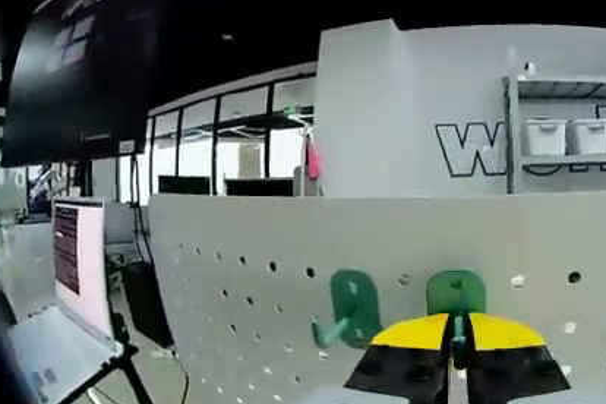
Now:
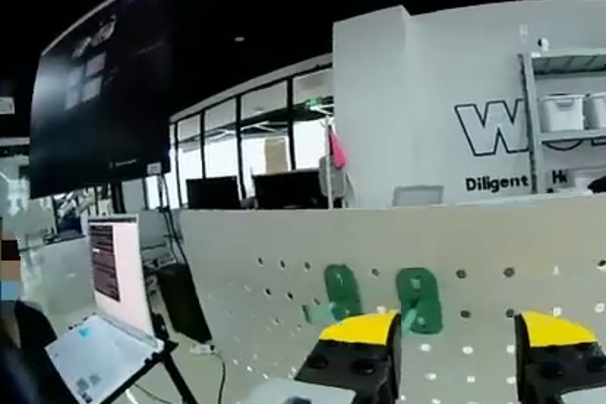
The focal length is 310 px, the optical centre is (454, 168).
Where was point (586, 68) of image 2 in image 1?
[570, 94]
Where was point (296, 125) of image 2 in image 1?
[273, 132]
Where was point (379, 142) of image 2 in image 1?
[357, 156]
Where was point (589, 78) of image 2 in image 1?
[571, 105]
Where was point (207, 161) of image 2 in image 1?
[181, 160]
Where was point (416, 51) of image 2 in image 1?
[402, 67]
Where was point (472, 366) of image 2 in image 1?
hidden
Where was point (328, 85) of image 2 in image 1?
[310, 94]
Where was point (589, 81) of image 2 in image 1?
[571, 108]
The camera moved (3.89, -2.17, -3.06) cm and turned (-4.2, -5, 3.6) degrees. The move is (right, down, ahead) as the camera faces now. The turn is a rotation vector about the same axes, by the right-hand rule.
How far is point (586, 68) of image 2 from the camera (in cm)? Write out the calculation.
Same point in image 1: (570, 94)
Lens distortion: too large to triangulate
Depth ≈ 228.1 cm
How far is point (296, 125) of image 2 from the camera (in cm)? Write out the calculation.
Same point in image 1: (273, 132)
Lens distortion: too large to triangulate
Depth ≈ 340.5 cm
